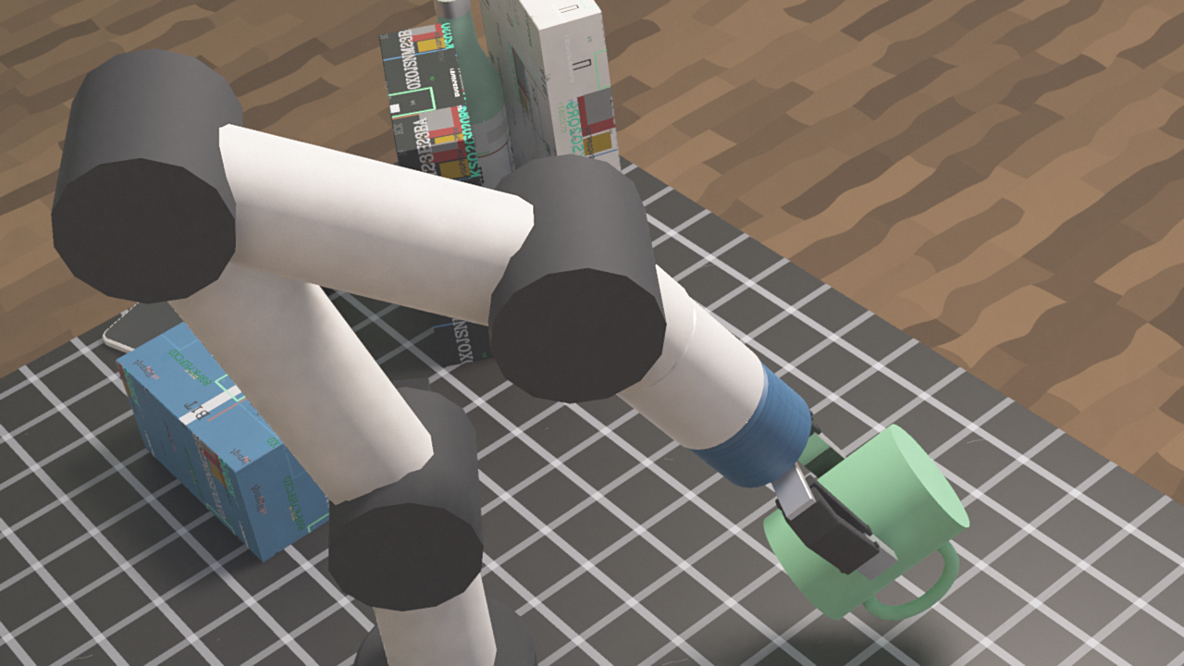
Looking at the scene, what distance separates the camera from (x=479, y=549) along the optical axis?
1258 millimetres

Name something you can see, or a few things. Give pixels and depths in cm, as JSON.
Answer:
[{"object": "box", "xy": [219, 443], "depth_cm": 149.8}]

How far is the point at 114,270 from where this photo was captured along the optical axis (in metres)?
1.09

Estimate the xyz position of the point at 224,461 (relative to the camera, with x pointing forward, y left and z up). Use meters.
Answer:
(1.483, 0.271, -0.094)

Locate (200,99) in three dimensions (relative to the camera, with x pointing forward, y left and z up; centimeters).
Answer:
(110.7, 21.6, 12.9)

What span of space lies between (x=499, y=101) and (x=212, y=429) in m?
0.42

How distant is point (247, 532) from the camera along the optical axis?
1.53 metres

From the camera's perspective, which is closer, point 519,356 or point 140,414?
point 519,356

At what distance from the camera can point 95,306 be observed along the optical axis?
3.11 m

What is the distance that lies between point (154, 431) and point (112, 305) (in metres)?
1.56

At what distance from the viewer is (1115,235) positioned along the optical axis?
2.98 metres

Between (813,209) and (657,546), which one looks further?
(813,209)

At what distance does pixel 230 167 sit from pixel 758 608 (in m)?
0.56

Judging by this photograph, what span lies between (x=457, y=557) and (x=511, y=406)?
1.275 feet

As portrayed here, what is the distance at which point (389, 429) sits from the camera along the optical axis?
1227 mm

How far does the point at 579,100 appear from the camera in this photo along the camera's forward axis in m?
1.60

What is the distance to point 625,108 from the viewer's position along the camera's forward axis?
3.36 m

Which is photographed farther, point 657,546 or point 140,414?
point 140,414
